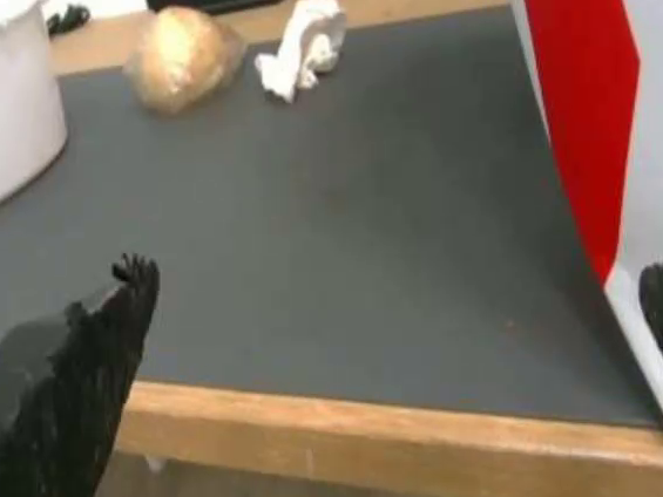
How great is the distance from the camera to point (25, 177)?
0.45 meters

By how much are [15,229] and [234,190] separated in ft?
0.55

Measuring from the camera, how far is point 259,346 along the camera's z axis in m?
0.26

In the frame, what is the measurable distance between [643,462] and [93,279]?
295mm

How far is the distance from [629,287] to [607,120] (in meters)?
0.04

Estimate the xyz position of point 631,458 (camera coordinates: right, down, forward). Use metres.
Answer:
(0.093, 0.049, 0.172)

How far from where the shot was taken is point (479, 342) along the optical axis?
0.23m

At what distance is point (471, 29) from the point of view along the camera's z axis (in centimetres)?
50.3

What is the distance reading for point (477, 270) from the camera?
0.872ft

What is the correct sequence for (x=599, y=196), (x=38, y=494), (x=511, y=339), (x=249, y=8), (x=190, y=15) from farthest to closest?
(x=249, y=8) > (x=190, y=15) > (x=511, y=339) > (x=599, y=196) > (x=38, y=494)

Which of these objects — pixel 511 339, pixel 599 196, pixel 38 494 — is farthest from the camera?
pixel 511 339

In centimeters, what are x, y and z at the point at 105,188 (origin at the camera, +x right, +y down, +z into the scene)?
(-17.2, -3.4, 43.9)

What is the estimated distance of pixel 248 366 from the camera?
25.4 centimetres

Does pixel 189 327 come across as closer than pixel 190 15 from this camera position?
Yes

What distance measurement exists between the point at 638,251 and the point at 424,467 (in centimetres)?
8.8

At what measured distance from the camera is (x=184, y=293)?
31.2 cm

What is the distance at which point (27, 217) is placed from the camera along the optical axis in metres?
0.43

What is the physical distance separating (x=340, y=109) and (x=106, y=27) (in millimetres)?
616

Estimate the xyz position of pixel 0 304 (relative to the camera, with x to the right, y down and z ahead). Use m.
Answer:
(-0.200, 0.026, 0.348)

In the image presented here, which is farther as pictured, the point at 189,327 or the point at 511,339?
the point at 189,327

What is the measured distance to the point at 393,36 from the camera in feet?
1.75

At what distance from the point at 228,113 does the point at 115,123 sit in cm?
12.3

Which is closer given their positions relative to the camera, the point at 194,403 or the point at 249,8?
the point at 194,403
